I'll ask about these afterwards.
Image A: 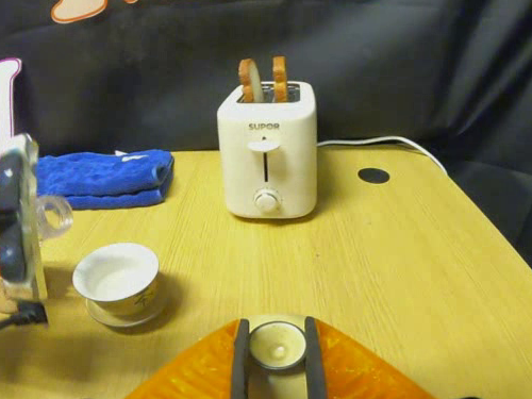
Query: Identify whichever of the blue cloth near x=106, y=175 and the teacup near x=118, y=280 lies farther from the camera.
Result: The blue cloth.
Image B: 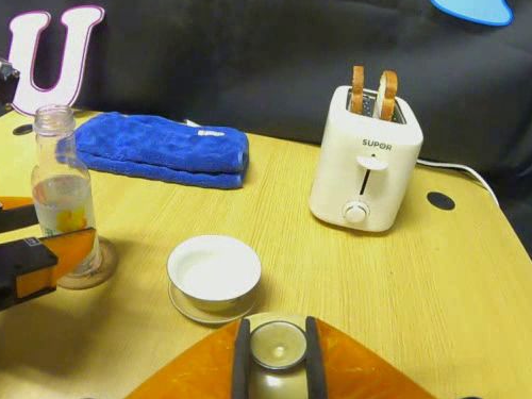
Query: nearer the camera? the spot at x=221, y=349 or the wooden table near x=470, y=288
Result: The spot at x=221, y=349.
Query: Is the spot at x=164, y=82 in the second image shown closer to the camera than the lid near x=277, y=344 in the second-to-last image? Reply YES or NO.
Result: NO.
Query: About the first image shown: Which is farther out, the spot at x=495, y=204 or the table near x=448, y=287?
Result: The spot at x=495, y=204.
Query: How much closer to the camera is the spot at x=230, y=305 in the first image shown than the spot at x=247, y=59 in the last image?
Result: 11.2 inches.
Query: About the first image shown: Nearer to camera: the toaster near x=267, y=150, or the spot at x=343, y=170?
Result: The toaster near x=267, y=150.
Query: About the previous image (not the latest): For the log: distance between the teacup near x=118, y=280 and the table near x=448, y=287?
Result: About 13.2 inches.
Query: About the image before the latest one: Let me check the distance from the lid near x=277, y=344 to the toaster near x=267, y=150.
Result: About 11.4 inches.
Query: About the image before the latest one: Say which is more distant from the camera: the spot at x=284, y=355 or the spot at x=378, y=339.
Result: The spot at x=378, y=339.
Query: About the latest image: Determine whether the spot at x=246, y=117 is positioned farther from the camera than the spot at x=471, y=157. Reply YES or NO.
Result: YES.
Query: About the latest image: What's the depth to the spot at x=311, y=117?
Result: About 26.1 inches.
